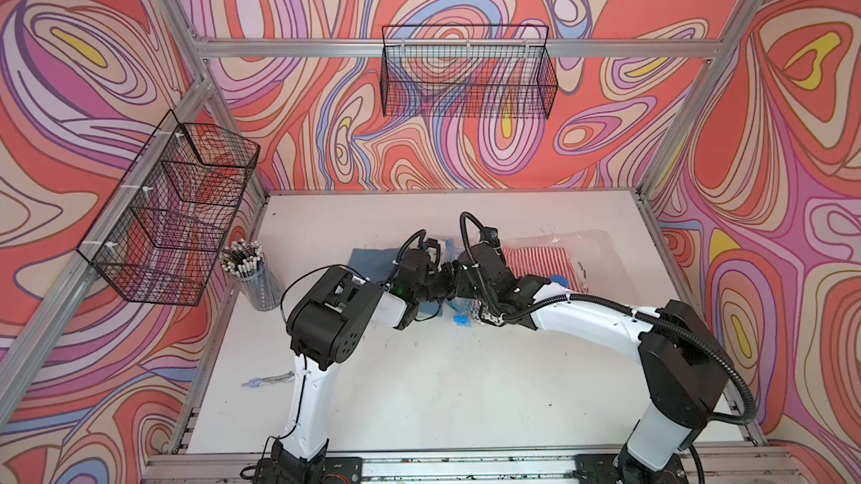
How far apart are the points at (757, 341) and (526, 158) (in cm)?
69.4
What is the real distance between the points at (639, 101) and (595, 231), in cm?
35.9
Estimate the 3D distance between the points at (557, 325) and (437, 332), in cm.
40.3
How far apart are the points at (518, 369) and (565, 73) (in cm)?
71.7
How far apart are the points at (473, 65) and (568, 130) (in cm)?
32.8
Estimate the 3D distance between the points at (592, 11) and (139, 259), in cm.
103.9
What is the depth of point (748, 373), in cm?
86.4
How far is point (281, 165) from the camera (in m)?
1.191
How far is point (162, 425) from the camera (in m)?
0.817
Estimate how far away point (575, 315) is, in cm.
56.2
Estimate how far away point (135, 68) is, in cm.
75.0
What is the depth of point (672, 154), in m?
1.132
